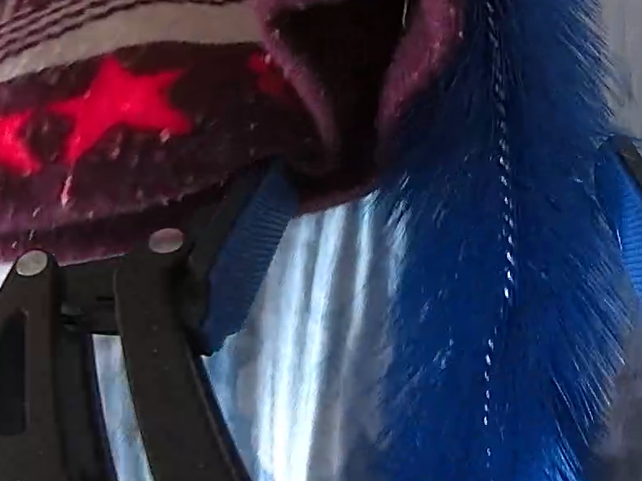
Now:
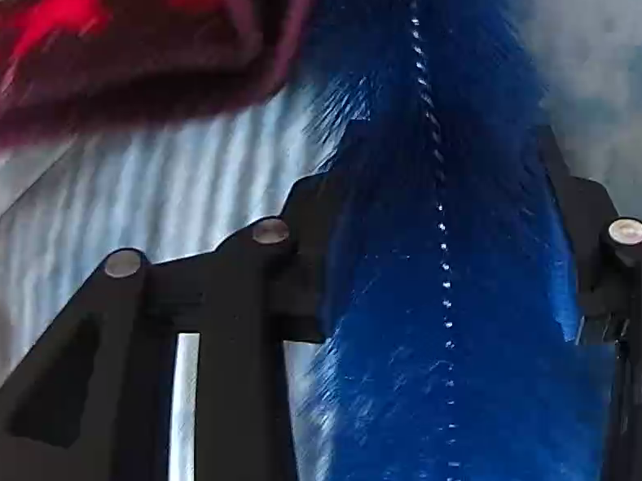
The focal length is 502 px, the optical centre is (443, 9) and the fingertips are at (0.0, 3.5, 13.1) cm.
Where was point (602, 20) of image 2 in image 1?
out of view
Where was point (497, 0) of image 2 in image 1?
[590, 86]
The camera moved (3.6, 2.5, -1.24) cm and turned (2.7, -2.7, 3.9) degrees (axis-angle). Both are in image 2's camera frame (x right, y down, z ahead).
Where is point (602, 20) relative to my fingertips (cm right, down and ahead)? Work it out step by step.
In image 1: out of view, so can't triangulate
Depth by eye ≈ 14.4 cm
Right of the camera = (x - centre x) × depth / focal length = (602 - 443) × 14.4 / 502 = 4.6 cm
Down from the camera = (y - centre y) × depth / focal length = (20 - 9) × 14.4 / 502 = 0.3 cm
From the fingertips = (right, down, depth) - fingertips = (4.6, 0.3, 14.4) - (0.0, 3.5, 13.1) = (4.6, -3.2, 1.3) cm
If I closed now, would that point be between the fingertips? no
